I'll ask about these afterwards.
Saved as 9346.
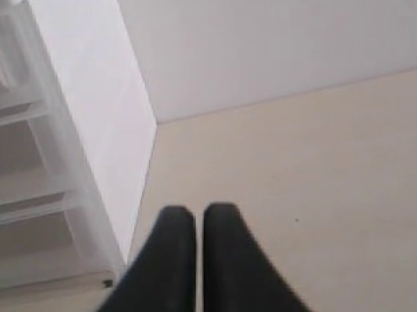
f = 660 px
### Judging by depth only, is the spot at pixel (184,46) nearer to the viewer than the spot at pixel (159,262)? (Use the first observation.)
Nope.

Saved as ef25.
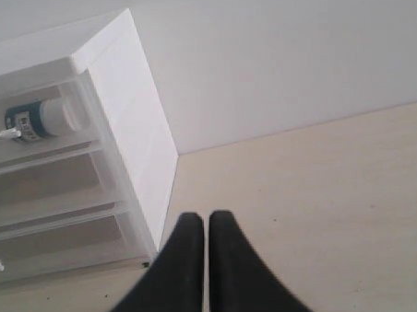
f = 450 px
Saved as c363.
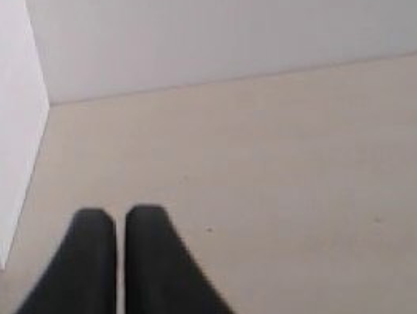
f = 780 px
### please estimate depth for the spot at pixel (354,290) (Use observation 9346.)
~43.4 cm.

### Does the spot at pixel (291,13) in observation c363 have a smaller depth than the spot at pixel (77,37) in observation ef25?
Nope.

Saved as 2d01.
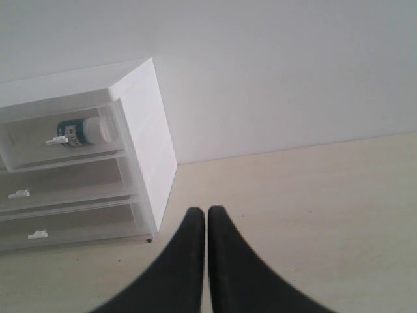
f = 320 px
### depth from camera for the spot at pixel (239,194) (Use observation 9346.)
~56.0 cm.

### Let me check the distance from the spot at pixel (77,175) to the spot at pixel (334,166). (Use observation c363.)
~18.8 cm.

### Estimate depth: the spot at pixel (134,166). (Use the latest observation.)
~45.1 cm.

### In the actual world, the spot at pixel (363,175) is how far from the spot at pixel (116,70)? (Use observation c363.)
~23.9 cm.

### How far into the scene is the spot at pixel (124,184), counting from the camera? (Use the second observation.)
~46.6 cm.

